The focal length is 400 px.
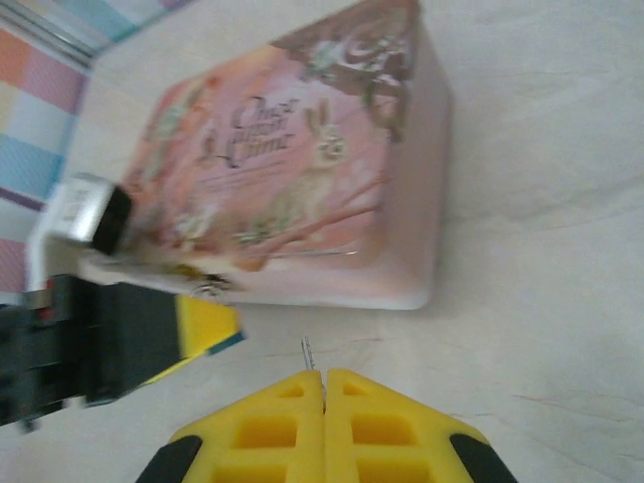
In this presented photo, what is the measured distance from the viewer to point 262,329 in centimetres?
33.7

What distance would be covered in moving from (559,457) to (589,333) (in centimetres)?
6.6

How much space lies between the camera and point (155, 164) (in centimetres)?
30.3

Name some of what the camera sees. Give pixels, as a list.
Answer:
- key (306,351)

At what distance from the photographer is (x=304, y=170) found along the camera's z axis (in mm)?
205

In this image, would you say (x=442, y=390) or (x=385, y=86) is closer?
(x=385, y=86)

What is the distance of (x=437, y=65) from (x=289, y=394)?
0.237 m

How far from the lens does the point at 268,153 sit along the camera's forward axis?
231mm

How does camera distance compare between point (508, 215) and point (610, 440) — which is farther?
point (508, 215)

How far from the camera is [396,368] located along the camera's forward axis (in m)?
0.263

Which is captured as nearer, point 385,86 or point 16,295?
point 385,86

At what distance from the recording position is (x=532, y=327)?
22.4 centimetres

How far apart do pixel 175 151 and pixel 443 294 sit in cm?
21.6

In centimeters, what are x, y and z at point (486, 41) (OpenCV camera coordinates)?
(12.2, -14.5, 28.3)

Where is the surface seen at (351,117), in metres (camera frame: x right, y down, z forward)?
(0.018, -0.064, 0.202)

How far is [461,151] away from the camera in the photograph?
0.274 meters

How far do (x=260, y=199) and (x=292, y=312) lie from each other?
0.134 m

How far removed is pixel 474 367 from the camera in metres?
0.236
